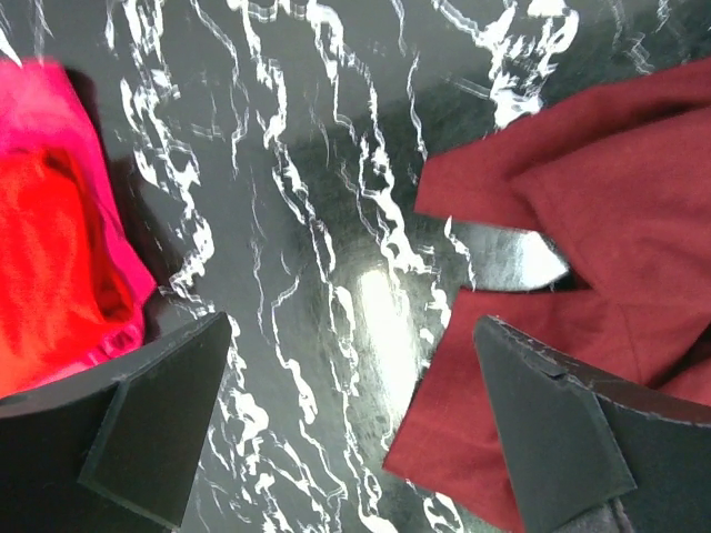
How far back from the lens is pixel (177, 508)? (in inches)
4.3 in
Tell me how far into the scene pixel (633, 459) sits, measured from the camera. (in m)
0.066 m
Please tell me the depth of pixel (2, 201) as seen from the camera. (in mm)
311 mm
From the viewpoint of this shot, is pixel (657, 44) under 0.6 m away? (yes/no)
yes
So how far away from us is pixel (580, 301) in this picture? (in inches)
10.4 in
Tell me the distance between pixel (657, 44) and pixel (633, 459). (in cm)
28.6 cm
